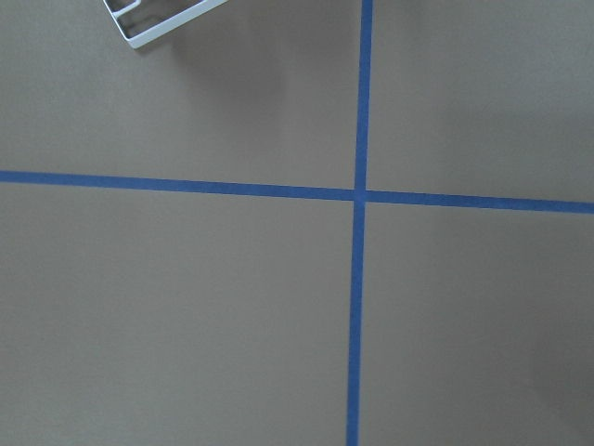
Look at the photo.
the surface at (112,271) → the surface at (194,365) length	106 mm.
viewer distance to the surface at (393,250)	368 mm.
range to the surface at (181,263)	368 mm.
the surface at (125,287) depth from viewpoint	367 mm.
